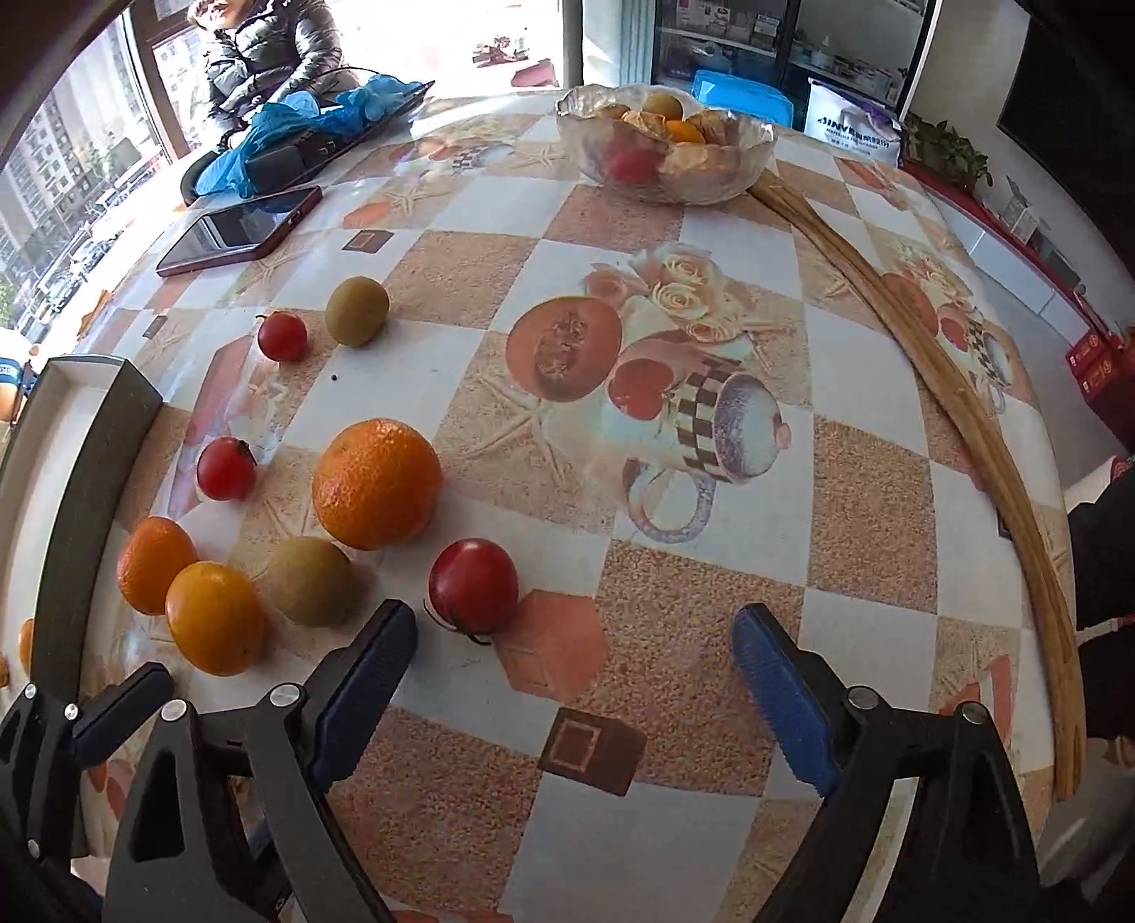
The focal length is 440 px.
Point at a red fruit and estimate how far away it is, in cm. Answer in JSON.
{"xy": [474, 584], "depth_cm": 10.2}
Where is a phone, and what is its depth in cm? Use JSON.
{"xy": [238, 231], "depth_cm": 20.3}
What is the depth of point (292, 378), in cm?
15.1
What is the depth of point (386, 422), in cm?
10.9
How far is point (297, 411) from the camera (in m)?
0.145
